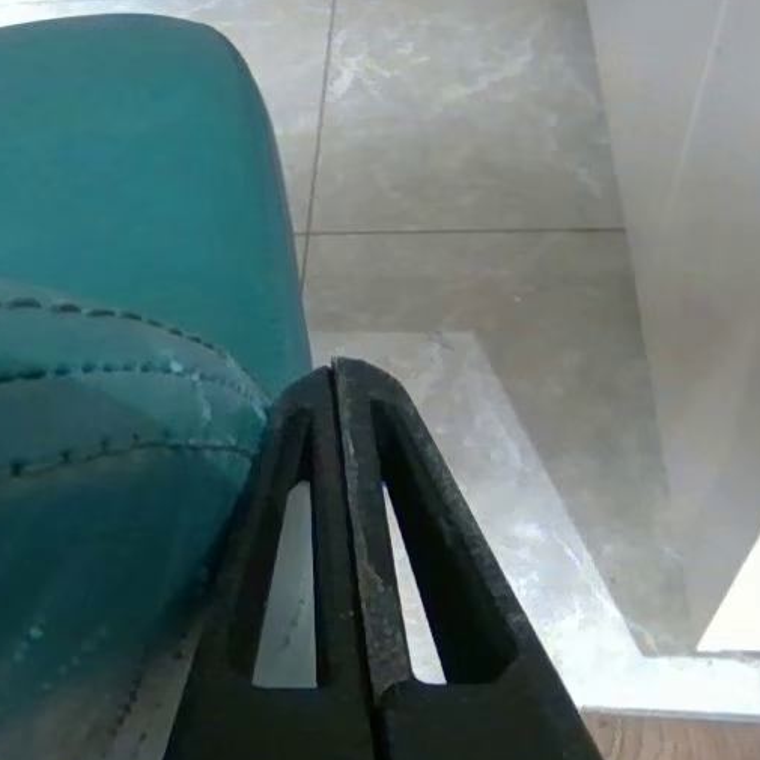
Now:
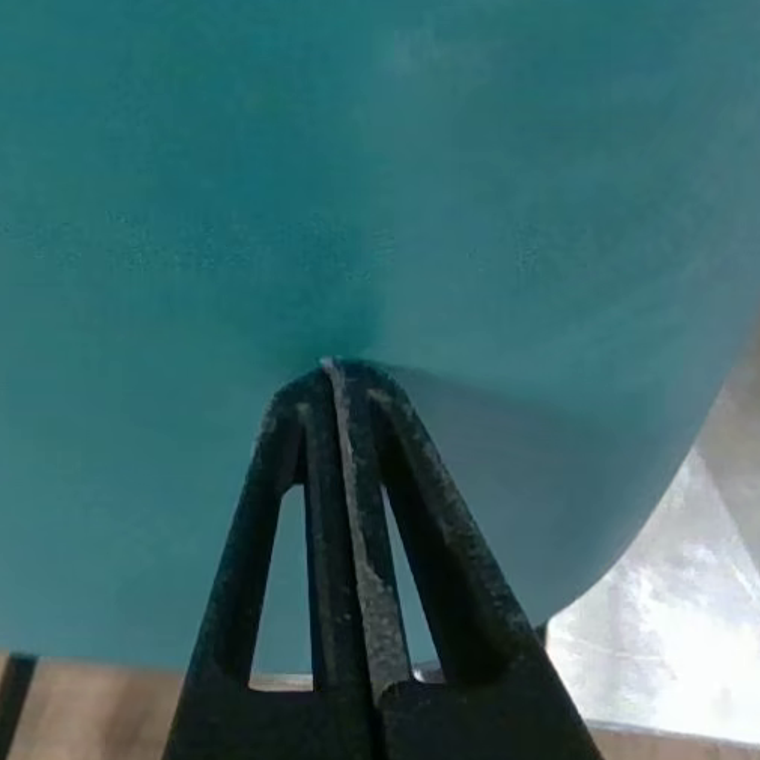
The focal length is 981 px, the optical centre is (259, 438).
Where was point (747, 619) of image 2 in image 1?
[575, 590]
